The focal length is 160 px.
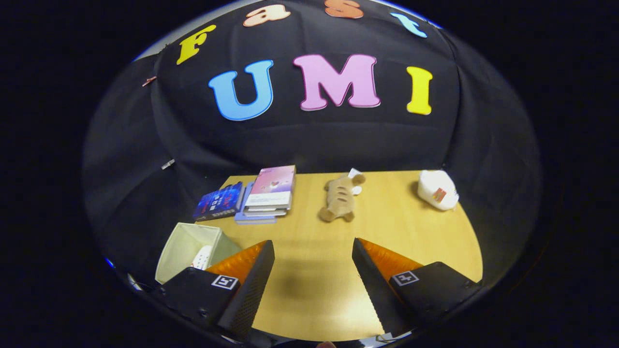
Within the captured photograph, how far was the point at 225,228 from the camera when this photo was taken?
21.67 inches

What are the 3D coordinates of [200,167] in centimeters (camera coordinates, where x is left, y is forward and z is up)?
(80.0, 90.9, 9.9)

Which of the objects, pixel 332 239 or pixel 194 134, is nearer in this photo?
pixel 332 239

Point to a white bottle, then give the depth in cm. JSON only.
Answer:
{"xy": [437, 190], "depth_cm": 42.6}

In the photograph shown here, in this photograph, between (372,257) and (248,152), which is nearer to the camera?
(372,257)

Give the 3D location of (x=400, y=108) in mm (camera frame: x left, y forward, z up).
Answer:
(-395, 580, 380)

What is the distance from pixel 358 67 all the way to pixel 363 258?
2.383 ft

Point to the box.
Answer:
[186,244]

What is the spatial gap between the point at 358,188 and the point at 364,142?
27.5 centimetres

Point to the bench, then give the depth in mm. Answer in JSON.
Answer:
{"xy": [387, 222], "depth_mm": 477}

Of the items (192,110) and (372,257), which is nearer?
(372,257)

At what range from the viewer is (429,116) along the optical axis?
573 mm

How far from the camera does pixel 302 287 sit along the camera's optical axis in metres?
0.340

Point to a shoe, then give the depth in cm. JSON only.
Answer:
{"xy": [202, 256], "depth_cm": 38.7}

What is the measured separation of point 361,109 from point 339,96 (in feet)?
0.373

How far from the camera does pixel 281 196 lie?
0.542 m

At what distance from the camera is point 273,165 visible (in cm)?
87.1

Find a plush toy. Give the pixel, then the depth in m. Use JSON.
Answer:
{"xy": [341, 197], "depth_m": 0.537}

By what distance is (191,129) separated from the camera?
28.79 inches

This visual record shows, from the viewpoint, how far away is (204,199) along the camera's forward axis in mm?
656

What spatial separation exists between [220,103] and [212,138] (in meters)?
0.267

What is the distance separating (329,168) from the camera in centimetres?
84.5
